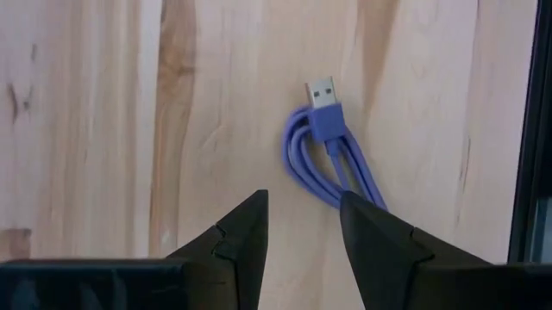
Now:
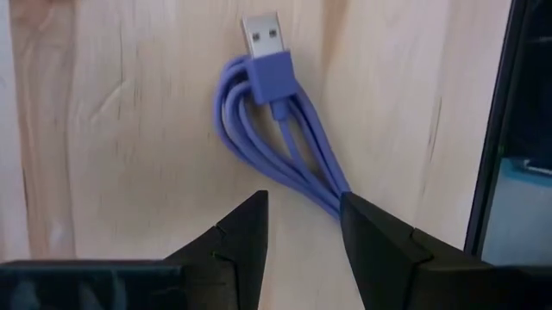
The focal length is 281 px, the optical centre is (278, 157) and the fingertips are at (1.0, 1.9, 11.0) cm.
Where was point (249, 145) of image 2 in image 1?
[307, 173]
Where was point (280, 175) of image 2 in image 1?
[329, 196]
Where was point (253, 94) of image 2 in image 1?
[312, 135]
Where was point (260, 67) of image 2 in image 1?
[318, 115]
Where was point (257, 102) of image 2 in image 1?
[315, 141]
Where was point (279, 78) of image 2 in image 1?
[332, 124]
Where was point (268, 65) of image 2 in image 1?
[324, 114]
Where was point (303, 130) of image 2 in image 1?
[349, 162]
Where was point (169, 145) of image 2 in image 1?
[247, 172]
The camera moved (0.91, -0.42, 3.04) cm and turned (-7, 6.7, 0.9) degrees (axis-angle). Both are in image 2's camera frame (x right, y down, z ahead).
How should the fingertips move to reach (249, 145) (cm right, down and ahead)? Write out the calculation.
In image 1: (307, 173)
Lens distortion: small
Without the rotation = (307, 173) rotated by (7, -6.7, -0.9) degrees = (274, 138)
Shift in x = 274 − 249 = 25 px
Pixels from centre = 274 − 278 = -4 px
Depth = (focal length × move right − pixels from centre × move ahead) ÷ shift = (281 × 0.91 − (-4) × 3.04) ÷ 25 = (255.71 − (-12.16)) ÷ 25 = 267.87 ÷ 25 = 10.7 cm
Right of the camera = (x − centre x) × depth ÷ focal length = (249 − 278) × 10.7 ÷ 281 = -1.1 cm
Down from the camera = (y − centre y) × depth ÷ focal length = (145 − 157) × 10.7 ÷ 281 = -0.5 cm
From the fingertips = (right, down, depth) − fingertips = (-1.1, -0.5, 10.7) − (1.0, 1.9, 11.0) = (-2.1, -2.4, -0.3) cm
Between the fingers? no
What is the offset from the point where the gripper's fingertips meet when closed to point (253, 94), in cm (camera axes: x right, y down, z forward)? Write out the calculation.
In image 1: (312, 135)
Lens distortion: small
Without the rotation = (312, 135) rotated by (7, -6.7, -0.9) degrees = (279, 100)
Shift in x = 279 − 253 = 26 px
Pixels from centre = 279 − 278 = 1 px
Depth = (focal length × move right − pixels from centre × move ahead) ÷ shift = (281 × 0.91 − 1 × 3.04) ÷ 26 = (255.71 − 3.04) ÷ 26 = 252.67 ÷ 26 = 9.7 cm
Right of the camera = (x − centre x) × depth ÷ focal length = (253 − 278) × 9.7 ÷ 281 = -0.9 cm
Down from the camera = (y − centre y) × depth ÷ focal length = (94 − 157) × 9.7 ÷ 281 = -2.2 cm
From the fingertips = (right, down, depth) − fingertips = (-0.9, -2.2, 9.7) − (1.0, 1.9, 11.0) = (-1.9, -4.1, -1.3) cm
Between the fingers? no
